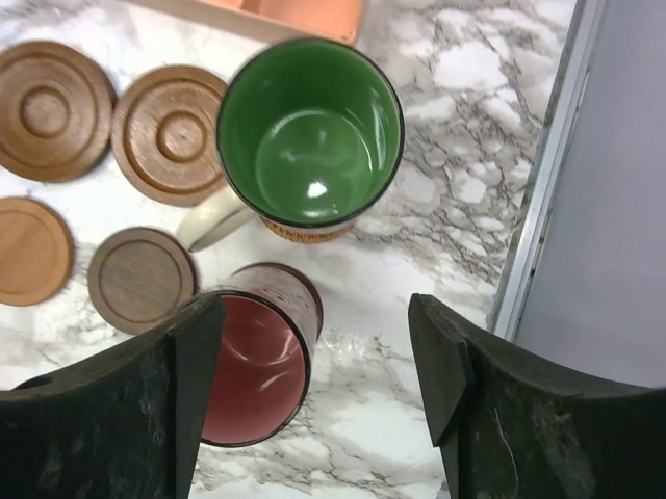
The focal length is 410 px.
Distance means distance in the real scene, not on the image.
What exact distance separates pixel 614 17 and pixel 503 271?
0.757 feet

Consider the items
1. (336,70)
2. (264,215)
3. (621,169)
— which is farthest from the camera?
(621,169)

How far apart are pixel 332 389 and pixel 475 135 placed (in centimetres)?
24.1

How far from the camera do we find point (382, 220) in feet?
1.102

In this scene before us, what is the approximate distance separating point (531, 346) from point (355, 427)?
168 mm

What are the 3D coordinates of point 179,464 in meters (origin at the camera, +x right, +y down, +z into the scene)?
(-0.040, 0.055, 0.104)

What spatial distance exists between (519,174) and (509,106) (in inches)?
2.16

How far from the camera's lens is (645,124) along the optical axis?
30.2cm

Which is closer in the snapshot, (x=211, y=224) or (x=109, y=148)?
(x=211, y=224)

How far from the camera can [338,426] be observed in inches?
13.80

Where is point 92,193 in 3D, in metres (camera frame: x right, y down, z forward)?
(-0.200, -0.047, 0.334)

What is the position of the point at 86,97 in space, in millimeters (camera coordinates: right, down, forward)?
(-195, -121, 318)

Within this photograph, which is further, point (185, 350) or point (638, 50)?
point (638, 50)

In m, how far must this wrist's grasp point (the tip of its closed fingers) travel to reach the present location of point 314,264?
0.190

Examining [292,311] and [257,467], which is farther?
[257,467]

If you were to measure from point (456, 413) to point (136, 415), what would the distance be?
7.0cm

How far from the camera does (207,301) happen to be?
133 millimetres

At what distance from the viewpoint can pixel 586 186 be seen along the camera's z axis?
0.336m

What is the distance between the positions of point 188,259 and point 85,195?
0.100 m

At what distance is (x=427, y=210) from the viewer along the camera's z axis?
335 mm

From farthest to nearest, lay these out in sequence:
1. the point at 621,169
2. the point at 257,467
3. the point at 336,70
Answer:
the point at 257,467 → the point at 621,169 → the point at 336,70

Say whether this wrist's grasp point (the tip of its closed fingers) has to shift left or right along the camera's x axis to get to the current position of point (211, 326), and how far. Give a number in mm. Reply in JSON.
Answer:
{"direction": "left", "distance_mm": 33}

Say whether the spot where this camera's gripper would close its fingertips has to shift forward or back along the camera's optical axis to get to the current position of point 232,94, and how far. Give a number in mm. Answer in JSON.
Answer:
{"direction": "forward", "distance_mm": 67}

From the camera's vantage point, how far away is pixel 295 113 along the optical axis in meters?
0.311

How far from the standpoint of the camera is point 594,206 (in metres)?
0.326

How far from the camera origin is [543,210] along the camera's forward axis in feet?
1.150

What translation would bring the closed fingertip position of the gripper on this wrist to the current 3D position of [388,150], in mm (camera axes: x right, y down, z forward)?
(37, -75, 81)
